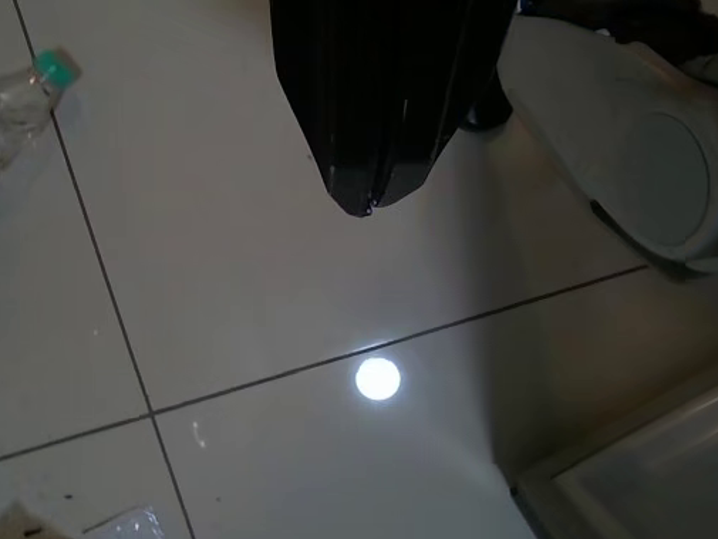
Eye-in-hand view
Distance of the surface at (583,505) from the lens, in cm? About 46.8 centimetres.
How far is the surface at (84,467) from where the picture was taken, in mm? That's 484 millimetres.
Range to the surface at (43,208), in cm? Looks like 46.3 centimetres.
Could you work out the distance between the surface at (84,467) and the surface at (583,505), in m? I'd say 0.425 metres.
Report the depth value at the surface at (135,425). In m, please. Its depth is about 0.488 metres.
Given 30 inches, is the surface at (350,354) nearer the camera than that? yes
